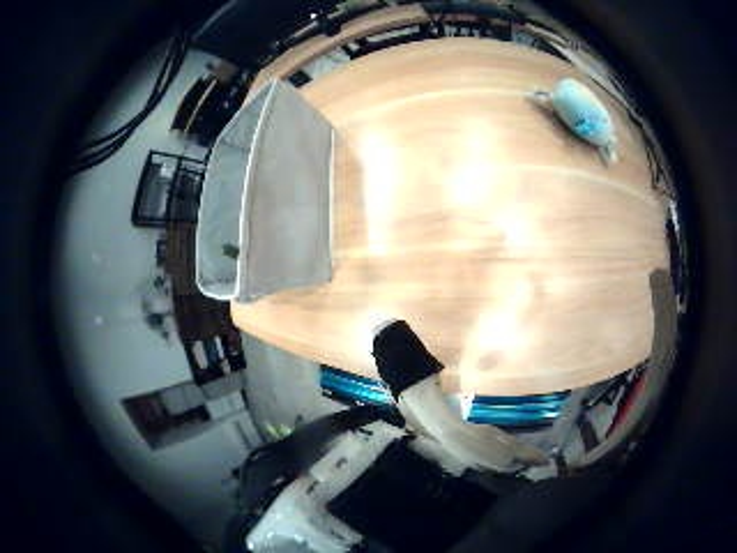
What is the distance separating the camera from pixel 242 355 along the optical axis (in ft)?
6.694

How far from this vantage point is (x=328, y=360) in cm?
29.7

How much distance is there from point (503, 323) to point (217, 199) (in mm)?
543

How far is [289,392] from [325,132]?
220.8 cm

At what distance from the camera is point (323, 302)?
0.296 metres

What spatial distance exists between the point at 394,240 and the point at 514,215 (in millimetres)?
164

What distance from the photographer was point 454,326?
0.204 m

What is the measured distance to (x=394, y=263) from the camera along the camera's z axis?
0.239m

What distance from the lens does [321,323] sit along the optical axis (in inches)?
11.85

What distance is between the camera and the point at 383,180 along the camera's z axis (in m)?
0.243

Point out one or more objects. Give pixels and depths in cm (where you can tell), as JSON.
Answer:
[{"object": "grey rectangular container", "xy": [238, 162], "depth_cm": 30.0}, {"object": "dark rack", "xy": [173, 185]}]

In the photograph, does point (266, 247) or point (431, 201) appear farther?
point (431, 201)

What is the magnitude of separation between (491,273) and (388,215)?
6.26 inches

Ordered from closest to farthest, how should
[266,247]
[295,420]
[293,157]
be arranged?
1. [266,247]
2. [293,157]
3. [295,420]

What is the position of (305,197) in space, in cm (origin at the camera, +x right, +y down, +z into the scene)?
(-8.7, -10.6, 22.5)

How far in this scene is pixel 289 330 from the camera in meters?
0.343

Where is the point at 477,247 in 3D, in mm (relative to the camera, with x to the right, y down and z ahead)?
(138, -30, 190)

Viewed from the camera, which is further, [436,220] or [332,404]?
[332,404]
